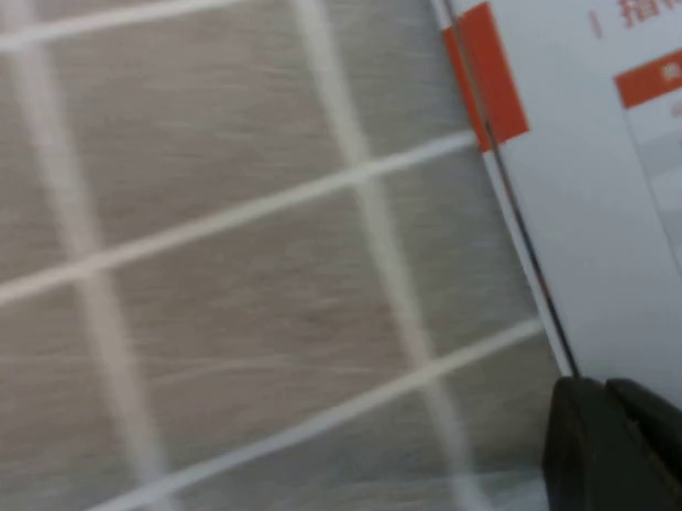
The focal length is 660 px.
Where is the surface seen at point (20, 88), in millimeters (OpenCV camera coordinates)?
(-61, -32, 127)

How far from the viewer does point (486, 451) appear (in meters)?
0.137

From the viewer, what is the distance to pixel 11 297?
0.121m

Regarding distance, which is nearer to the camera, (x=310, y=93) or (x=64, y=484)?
(x=64, y=484)

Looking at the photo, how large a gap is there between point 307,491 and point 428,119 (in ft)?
0.267

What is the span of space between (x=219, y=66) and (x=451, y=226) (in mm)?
59

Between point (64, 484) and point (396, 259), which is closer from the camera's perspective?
point (64, 484)

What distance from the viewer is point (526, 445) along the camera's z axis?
139mm

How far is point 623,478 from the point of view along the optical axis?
80 millimetres

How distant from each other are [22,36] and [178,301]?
0.194 feet

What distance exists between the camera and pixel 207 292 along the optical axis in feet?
0.422

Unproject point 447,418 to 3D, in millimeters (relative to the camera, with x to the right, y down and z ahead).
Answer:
(22, 33, 136)

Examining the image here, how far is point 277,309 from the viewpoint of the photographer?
0.131 m

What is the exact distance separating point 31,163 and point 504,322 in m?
0.099

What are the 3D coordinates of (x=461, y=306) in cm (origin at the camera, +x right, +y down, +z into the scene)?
(2.5, 1.1, 14.0)

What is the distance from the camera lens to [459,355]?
0.139 meters

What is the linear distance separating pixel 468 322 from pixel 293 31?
72 mm

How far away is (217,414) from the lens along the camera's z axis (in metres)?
0.125

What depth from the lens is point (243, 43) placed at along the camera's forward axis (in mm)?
139
